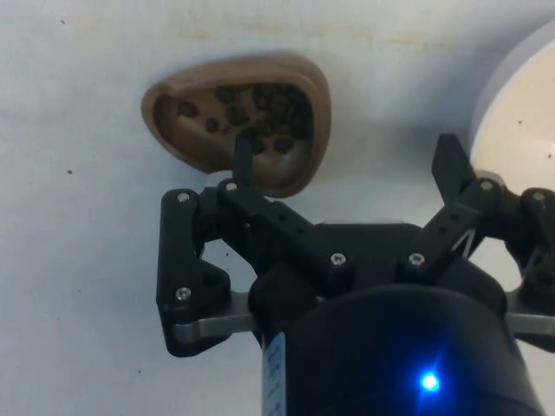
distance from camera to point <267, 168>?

approximately 29.3 centimeters

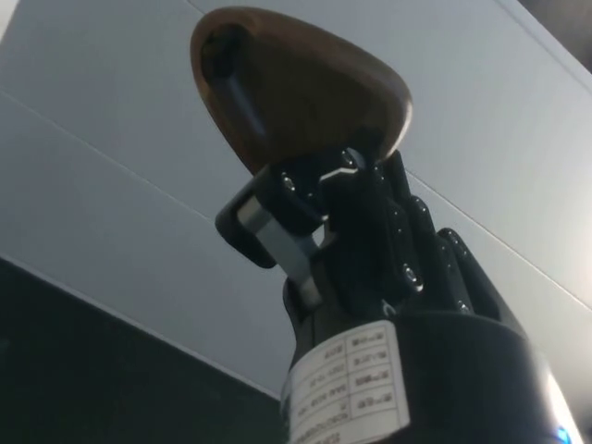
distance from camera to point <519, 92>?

approximately 115.1 centimeters

